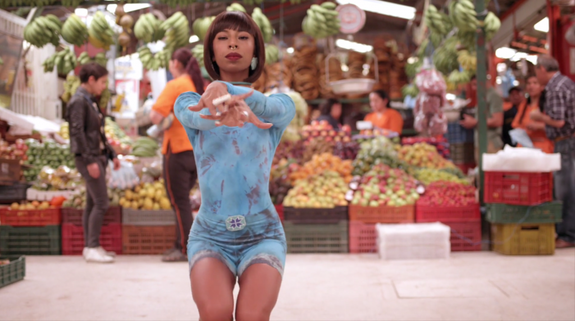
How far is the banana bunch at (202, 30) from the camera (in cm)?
617.2
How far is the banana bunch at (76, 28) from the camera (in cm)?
614.8
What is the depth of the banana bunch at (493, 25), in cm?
593.0
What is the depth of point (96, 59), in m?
6.627
